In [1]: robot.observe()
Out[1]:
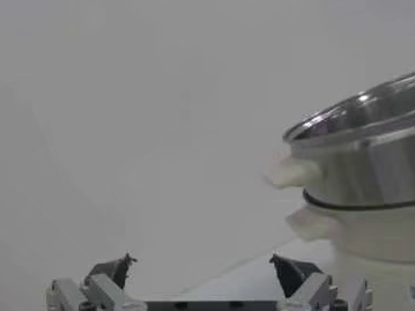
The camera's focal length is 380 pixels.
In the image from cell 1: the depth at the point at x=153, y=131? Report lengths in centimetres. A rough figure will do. 66 centimeters
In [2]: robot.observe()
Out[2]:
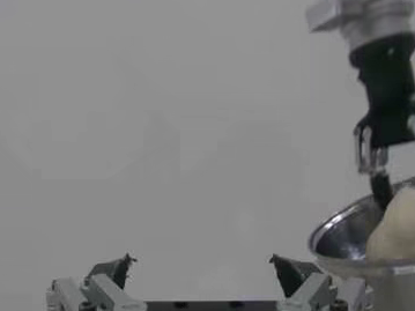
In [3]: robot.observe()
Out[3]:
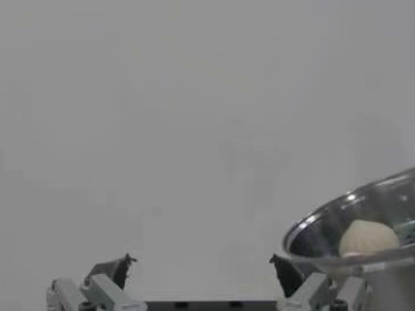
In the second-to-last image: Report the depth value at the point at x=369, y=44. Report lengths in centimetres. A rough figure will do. 41 centimeters
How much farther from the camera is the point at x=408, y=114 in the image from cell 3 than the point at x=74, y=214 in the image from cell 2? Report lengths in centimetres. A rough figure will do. 16 centimeters
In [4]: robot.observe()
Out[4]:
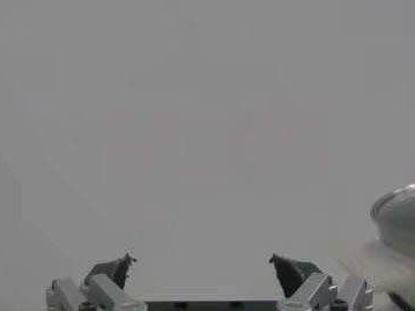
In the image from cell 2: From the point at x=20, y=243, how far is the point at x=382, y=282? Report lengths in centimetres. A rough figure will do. 58 centimeters
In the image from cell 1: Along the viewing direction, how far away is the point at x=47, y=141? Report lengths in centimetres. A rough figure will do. 62 centimeters
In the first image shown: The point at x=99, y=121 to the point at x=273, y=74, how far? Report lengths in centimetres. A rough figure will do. 32 centimeters
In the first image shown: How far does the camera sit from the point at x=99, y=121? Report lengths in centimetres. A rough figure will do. 64 centimeters
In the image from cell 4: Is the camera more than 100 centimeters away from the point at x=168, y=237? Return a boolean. false
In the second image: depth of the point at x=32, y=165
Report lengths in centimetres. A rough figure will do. 65 centimeters
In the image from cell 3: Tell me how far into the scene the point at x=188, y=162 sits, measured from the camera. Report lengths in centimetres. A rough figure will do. 71 centimeters
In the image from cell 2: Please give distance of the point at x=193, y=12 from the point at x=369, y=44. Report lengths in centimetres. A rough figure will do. 40 centimeters
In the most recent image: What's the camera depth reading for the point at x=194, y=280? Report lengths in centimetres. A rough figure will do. 58 centimeters
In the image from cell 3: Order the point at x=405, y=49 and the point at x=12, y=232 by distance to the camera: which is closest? the point at x=12, y=232
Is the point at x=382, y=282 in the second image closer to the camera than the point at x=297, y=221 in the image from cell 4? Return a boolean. true
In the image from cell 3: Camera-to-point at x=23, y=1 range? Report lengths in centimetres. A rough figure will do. 66 centimeters
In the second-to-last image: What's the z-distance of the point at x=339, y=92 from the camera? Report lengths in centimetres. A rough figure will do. 79 centimeters
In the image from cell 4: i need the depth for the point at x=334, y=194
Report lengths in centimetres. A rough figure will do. 61 centimeters
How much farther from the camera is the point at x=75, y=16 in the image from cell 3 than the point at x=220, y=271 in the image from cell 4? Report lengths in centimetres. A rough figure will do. 9 centimeters
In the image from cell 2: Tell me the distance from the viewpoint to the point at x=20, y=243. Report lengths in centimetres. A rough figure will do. 65 centimeters
